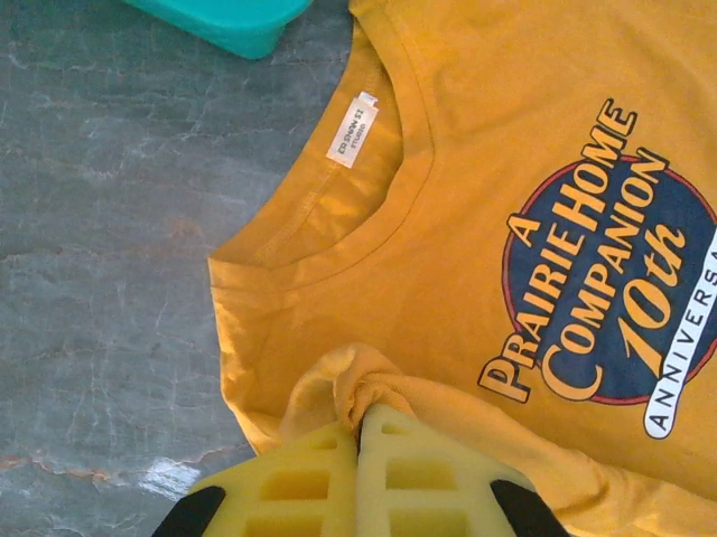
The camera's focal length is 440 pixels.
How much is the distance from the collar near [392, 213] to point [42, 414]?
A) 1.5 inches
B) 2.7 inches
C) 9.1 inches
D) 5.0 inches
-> C) 9.1 inches
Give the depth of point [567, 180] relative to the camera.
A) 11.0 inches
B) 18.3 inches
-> A) 11.0 inches
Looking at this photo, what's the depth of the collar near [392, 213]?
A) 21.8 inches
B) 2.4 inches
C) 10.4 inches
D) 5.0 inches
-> C) 10.4 inches
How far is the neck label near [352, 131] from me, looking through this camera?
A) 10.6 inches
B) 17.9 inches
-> A) 10.6 inches
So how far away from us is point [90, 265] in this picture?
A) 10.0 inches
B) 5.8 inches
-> A) 10.0 inches
